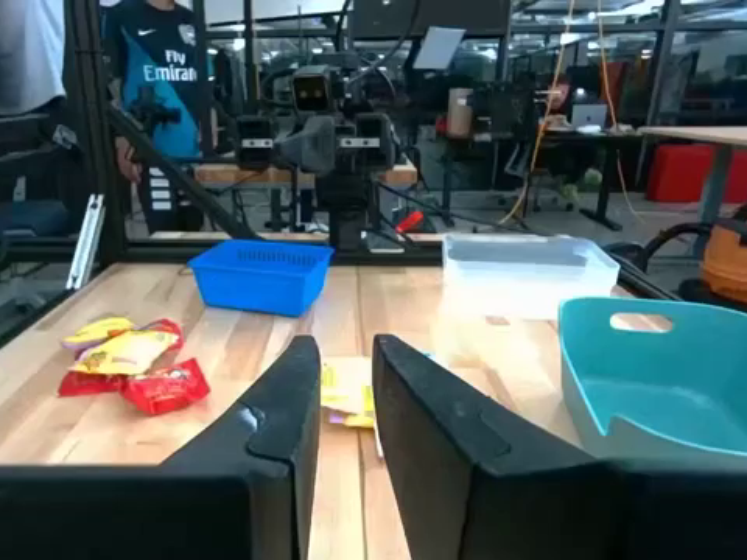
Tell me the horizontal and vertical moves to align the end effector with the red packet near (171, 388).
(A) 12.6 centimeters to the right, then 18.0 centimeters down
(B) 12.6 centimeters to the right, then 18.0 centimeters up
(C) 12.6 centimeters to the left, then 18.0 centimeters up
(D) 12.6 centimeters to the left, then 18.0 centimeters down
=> (D) 12.6 centimeters to the left, then 18.0 centimeters down
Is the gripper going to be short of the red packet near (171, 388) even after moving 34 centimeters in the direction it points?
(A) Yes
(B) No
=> (B) No
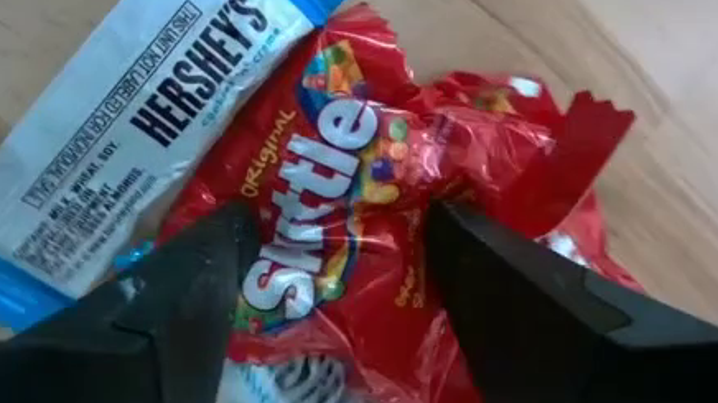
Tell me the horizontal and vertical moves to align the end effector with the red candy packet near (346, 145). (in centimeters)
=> 0.2 centimeters to the left, then 2.0 centimeters up
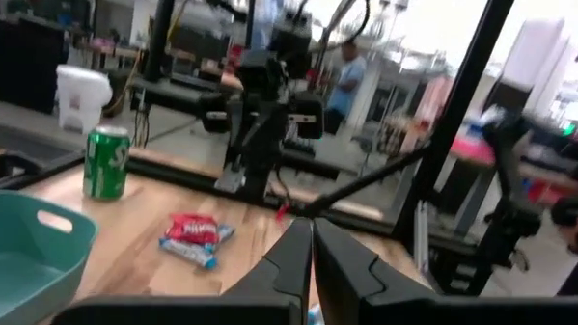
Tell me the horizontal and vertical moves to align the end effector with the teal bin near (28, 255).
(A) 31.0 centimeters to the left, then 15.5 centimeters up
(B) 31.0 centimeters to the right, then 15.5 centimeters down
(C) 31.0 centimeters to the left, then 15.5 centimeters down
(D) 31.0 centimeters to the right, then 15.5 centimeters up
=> (C) 31.0 centimeters to the left, then 15.5 centimeters down
